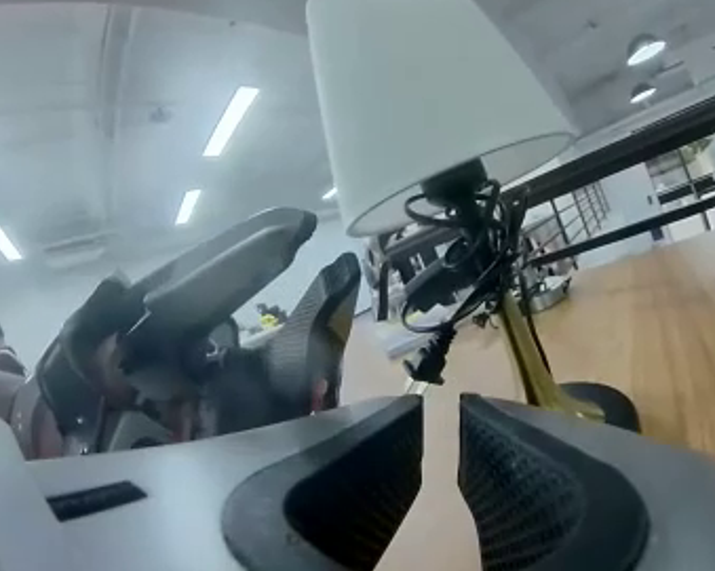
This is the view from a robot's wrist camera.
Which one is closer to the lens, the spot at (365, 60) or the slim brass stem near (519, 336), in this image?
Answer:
the spot at (365, 60)
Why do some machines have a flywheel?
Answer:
A flywheel stores rotational energy and helps keep the machine's speed steady.
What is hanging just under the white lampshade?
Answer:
A bundle of black cord with a plug is hanging just under the lampshade.
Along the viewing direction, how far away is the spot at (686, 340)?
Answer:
215 mm
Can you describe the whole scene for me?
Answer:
A table lamp with a white shade and a gold-coloured stem stands on a wooden surface, with its black cord bundled up below the shade. The gripper's own dark, textured fingers are at the bottom, and another dark gripper-like device is on the left. Behind them is a bright indoor space with ceiling lights and black railings.
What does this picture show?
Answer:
It shows a gripper's view of a white-shaded lamp with a bundled black cord on a wooden surface in a bright room.
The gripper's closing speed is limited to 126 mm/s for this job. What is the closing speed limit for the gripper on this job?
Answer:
The gripper's closing speed limit is 126 mm/s.
